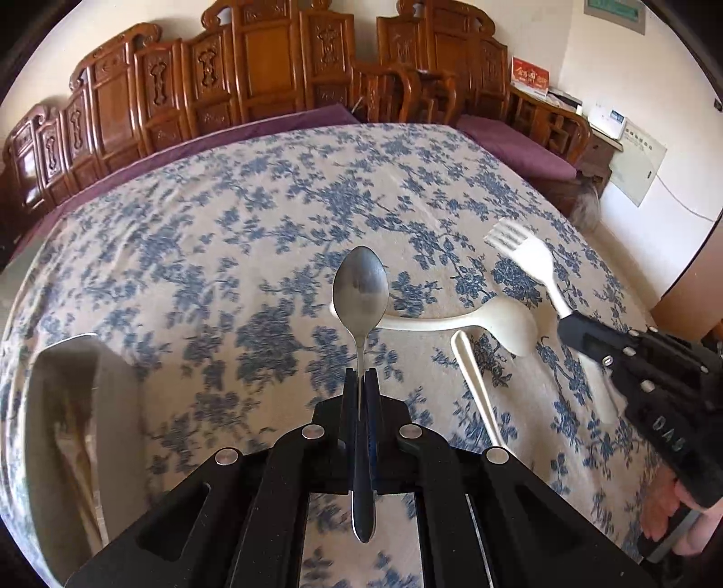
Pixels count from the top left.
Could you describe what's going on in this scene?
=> A black gripper is holding a spoon above a table covered with a blue and white floral cloth, where a few pale utensils are lying. A second black gripper, held by a hand on the right, is by a white fork, and a grey container with utensils inside stands on the left. Carved wooden seats with purple cushions line the far side of the room.
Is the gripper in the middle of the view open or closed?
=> It is closed around the handle of a spoon.
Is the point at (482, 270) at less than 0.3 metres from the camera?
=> yes
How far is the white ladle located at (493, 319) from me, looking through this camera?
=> Looking through the camera, the white ladle located at (493, 319) is about 0.187 metres away.
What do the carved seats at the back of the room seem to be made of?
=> They seem to be made of polished brown wood.
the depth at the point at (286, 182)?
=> The distance between the lens and the point at (286, 182) is 0.328 metres.
